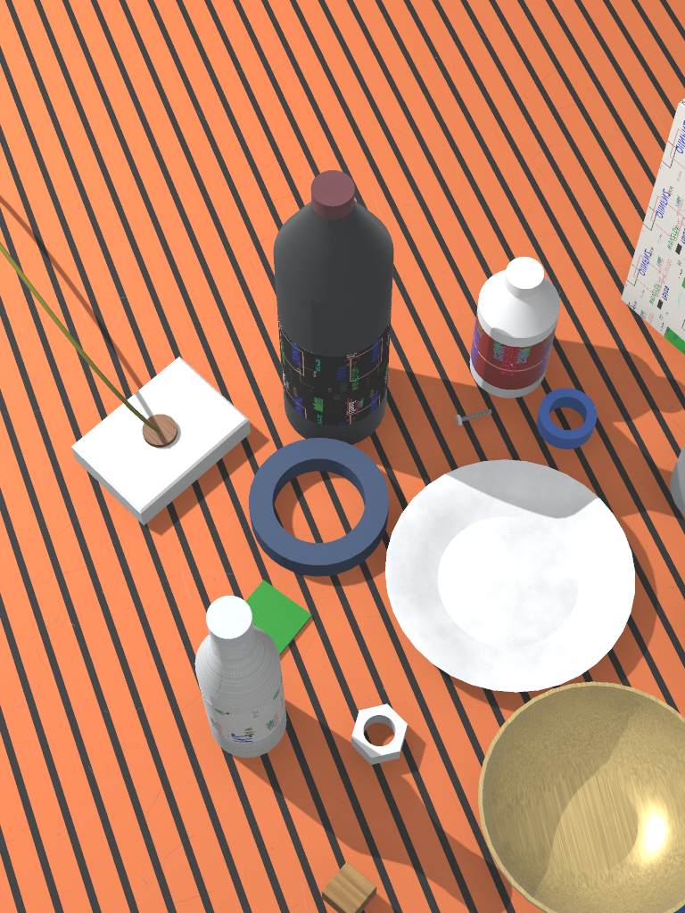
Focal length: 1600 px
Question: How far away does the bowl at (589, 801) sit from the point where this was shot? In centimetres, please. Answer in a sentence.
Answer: That's 122 centimetres.

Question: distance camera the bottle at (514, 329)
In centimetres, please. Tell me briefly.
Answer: About 128 centimetres from the camera.

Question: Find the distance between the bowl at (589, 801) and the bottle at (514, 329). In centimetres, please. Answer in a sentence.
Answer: It's about 37 centimetres.

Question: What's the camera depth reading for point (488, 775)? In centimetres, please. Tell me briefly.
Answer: Looks like 118 centimetres.

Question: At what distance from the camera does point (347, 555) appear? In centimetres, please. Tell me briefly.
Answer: About 129 centimetres.

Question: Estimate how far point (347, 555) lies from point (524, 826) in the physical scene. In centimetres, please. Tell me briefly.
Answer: 25 centimetres

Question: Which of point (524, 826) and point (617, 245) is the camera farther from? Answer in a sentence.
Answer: Point (617, 245) is the farther one.

